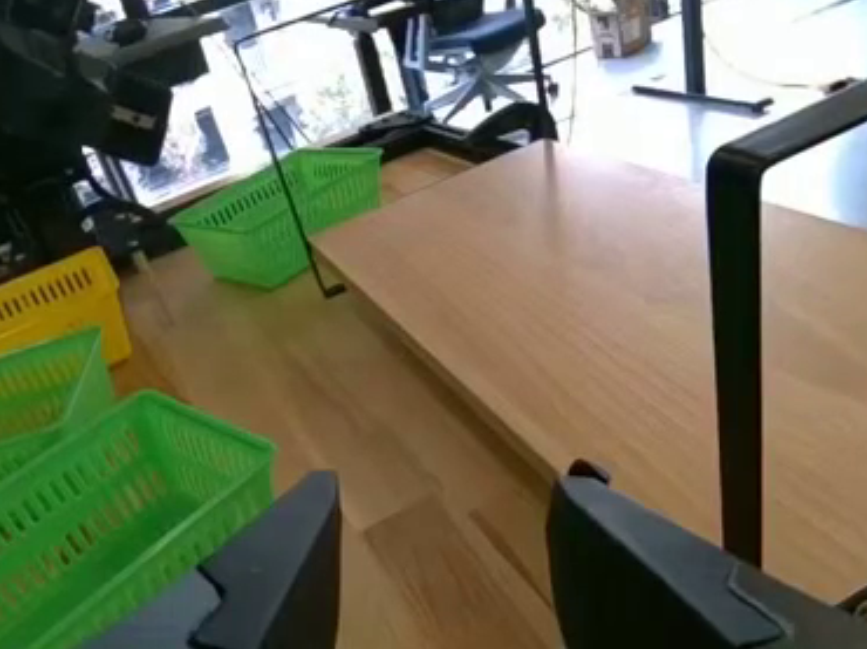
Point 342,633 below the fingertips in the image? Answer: yes
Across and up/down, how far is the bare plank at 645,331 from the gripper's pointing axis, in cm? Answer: right 10.4 and down 4.2
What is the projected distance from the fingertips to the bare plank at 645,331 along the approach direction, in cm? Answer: 21.3
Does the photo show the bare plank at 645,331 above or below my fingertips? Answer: above
